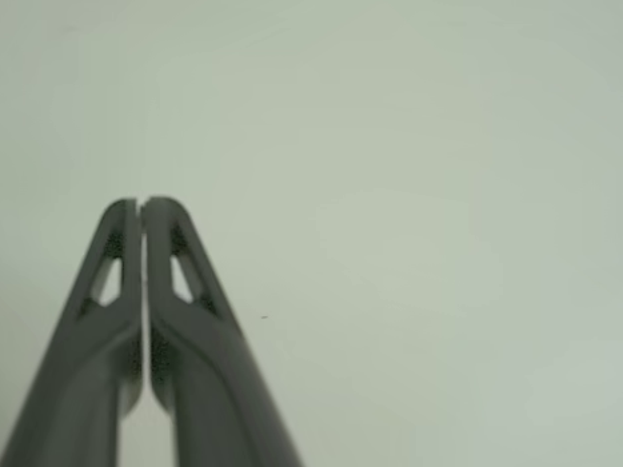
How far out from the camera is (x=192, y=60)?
0.685 m

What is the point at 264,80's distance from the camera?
0.715 meters

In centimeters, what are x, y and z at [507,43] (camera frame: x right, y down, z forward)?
(20.0, -20.1, 73.9)

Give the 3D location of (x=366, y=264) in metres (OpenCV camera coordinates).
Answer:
(0.065, 0.038, 0.877)

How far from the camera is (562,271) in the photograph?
923 millimetres

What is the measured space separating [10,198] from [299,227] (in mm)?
359

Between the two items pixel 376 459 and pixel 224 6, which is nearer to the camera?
pixel 224 6

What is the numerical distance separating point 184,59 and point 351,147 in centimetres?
21.9

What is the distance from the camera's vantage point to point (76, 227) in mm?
776

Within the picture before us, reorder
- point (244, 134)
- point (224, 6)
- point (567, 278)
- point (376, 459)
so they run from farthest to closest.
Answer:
1. point (376, 459)
2. point (567, 278)
3. point (244, 134)
4. point (224, 6)

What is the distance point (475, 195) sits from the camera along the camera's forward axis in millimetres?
841

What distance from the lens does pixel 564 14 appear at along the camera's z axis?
731mm

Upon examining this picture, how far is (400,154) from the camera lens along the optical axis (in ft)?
2.606

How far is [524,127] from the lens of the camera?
0.799m

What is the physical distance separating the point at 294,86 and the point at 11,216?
0.378m

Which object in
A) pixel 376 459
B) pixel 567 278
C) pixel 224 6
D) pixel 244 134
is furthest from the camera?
pixel 376 459

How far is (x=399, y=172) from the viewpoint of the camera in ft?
2.653

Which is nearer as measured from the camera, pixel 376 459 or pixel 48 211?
pixel 48 211

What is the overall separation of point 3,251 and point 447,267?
1.848 feet

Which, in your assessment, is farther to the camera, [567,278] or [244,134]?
[567,278]

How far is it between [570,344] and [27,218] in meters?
0.733

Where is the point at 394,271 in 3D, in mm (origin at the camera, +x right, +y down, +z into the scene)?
(99, 46, 890)

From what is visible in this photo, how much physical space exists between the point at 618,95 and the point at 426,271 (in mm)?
289
